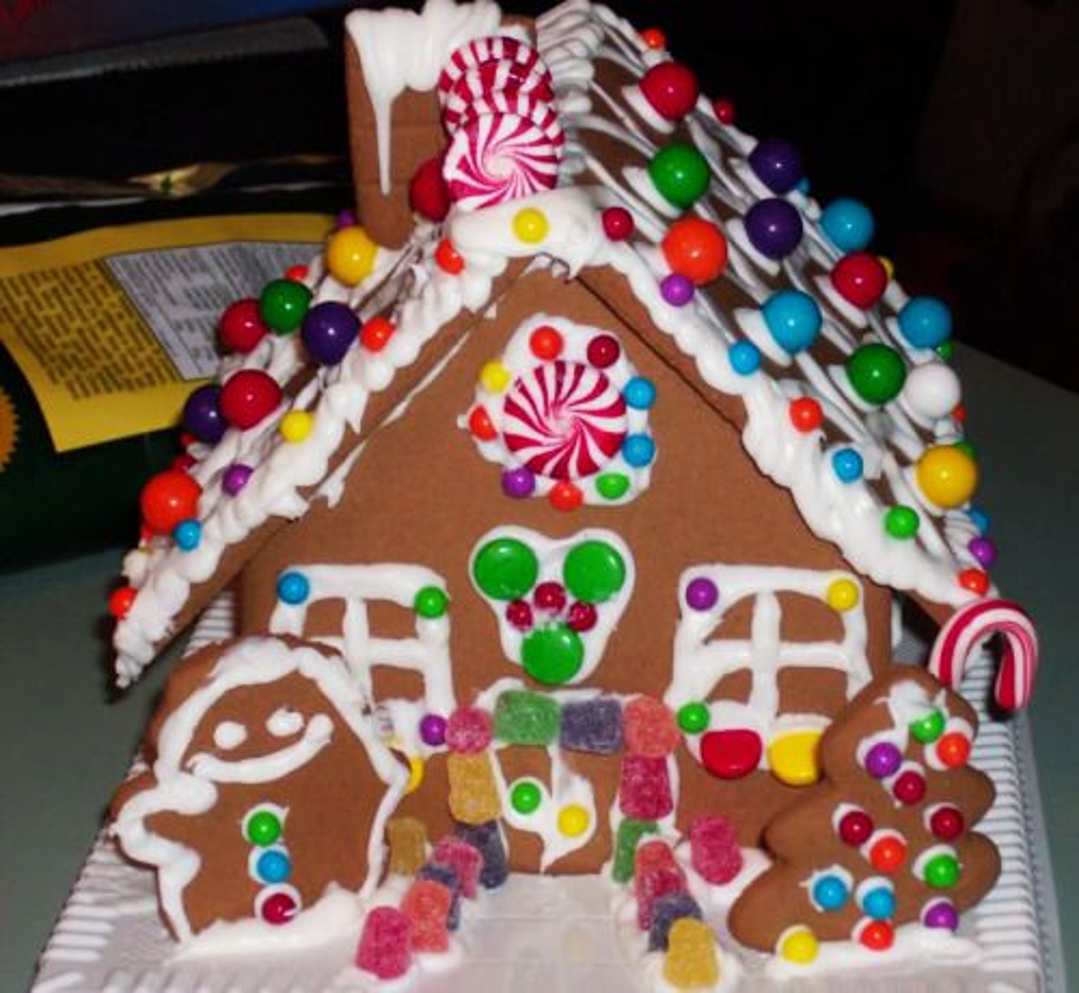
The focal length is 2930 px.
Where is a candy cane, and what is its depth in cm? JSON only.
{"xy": [976, 635], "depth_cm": 58.2}
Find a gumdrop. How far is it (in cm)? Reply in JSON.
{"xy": [385, 944], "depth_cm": 59.0}
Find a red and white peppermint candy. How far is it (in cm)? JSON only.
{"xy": [564, 419], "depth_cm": 57.9}
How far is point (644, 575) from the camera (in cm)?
60.3
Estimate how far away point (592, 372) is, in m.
0.579
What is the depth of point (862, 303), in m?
0.671
